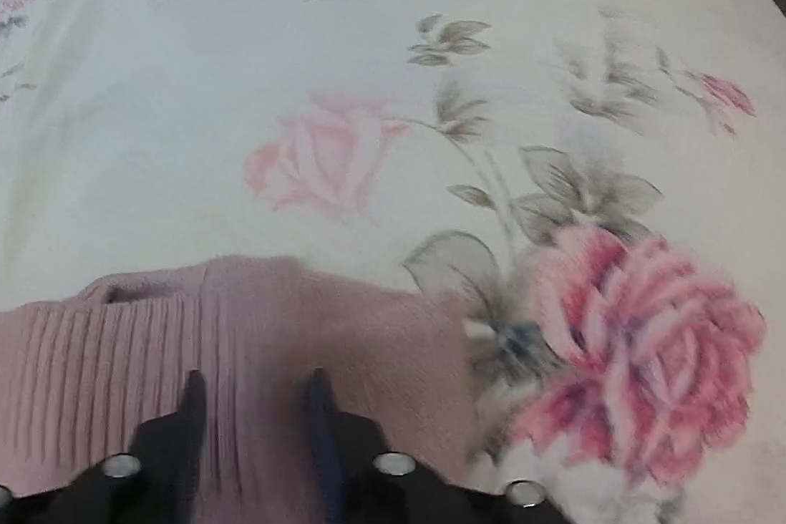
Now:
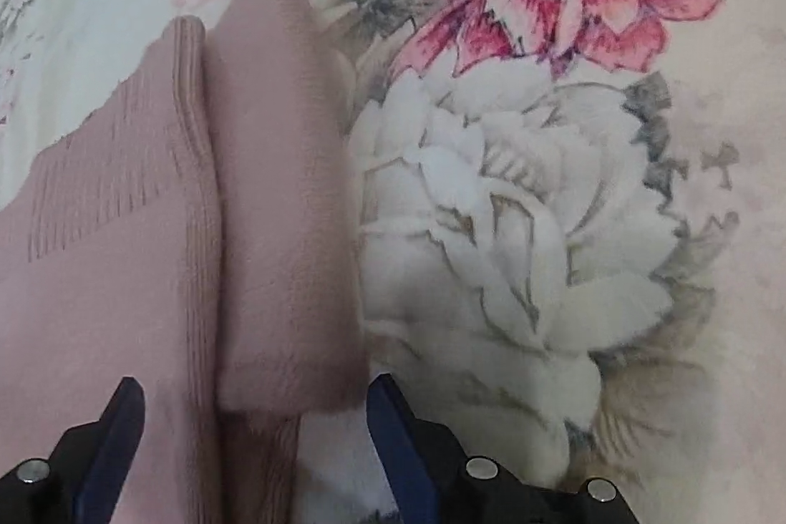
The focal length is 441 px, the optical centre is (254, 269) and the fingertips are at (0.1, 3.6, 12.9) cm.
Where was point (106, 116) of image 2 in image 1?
[152, 329]
